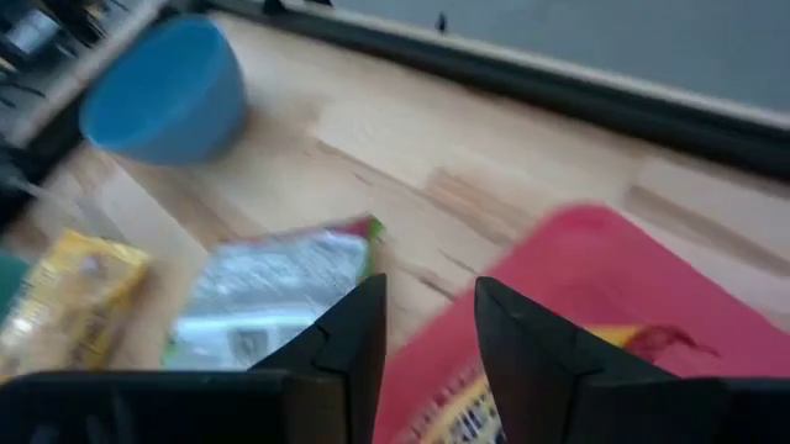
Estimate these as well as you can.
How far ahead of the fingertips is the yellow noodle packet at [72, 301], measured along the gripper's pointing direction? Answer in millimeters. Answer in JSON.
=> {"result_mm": 167}
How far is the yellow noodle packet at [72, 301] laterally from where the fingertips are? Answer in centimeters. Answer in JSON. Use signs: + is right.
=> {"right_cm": -25.7}
